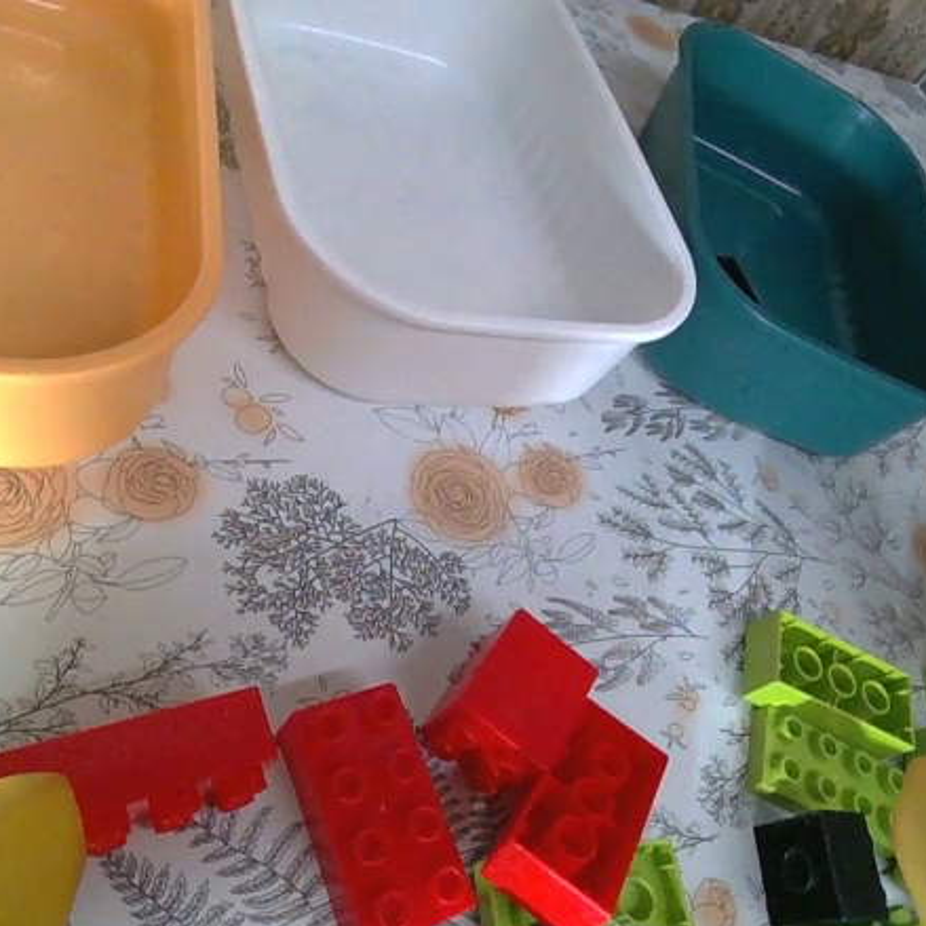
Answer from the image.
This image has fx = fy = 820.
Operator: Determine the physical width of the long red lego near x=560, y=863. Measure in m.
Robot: 0.034 meters
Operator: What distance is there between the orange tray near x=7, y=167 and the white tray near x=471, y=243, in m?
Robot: 0.184 meters
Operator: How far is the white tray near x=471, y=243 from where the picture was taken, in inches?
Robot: 14.6 inches
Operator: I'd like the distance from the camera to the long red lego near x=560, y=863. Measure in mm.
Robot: 210 millimeters
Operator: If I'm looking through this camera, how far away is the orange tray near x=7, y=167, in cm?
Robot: 28.6 centimeters
